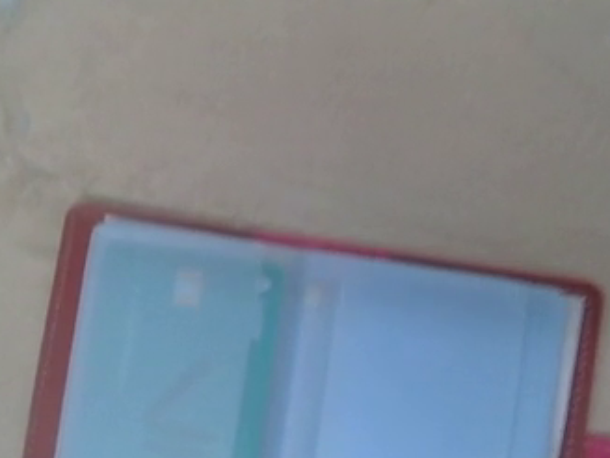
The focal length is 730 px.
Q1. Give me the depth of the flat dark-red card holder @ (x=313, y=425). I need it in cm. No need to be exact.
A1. The flat dark-red card holder @ (x=313, y=425) sits about 21cm away.

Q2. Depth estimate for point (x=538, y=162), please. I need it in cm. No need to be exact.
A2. 21cm from the camera.

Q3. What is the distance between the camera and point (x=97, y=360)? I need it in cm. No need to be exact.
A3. Maybe 22cm.

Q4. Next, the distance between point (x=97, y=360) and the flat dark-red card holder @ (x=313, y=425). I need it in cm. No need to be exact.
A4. Roughly 7cm.

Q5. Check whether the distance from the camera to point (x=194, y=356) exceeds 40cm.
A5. no

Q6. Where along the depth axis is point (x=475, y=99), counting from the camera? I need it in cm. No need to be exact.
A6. Point (x=475, y=99) sits about 22cm away.

